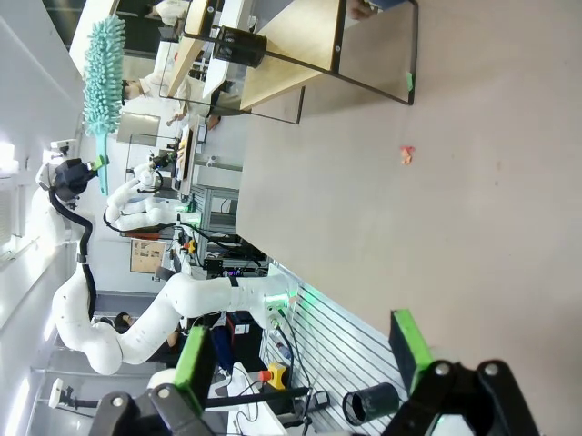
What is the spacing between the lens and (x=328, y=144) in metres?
0.70

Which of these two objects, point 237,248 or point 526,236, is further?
point 237,248

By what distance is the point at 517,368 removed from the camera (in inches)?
11.57

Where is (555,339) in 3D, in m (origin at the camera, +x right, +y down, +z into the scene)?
(0.289, 0.126, 0.258)

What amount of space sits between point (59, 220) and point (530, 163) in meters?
0.97

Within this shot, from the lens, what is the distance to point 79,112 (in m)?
4.40

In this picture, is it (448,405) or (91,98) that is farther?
(91,98)

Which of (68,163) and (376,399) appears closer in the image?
(376,399)

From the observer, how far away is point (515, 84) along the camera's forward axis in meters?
0.32

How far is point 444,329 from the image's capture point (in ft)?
1.32

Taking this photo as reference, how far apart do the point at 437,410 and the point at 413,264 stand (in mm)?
417

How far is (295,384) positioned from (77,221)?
0.83 metres

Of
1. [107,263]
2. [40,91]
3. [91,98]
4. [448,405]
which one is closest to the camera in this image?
[448,405]

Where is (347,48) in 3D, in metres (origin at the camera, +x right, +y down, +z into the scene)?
(0.124, -0.391, 0.644)

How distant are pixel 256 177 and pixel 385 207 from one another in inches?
24.49

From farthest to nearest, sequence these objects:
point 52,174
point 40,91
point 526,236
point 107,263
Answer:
point 107,263 > point 40,91 > point 52,174 > point 526,236

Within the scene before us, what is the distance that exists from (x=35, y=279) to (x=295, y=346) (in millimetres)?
3822

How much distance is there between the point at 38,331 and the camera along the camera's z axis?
316.5 centimetres

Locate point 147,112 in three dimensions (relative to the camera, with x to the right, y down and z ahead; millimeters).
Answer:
(-2493, -1956, 5055)

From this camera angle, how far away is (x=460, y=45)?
1.272 ft

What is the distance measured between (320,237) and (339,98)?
0.31 meters

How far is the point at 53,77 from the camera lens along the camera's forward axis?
9.647ft

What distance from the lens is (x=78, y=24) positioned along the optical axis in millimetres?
3948
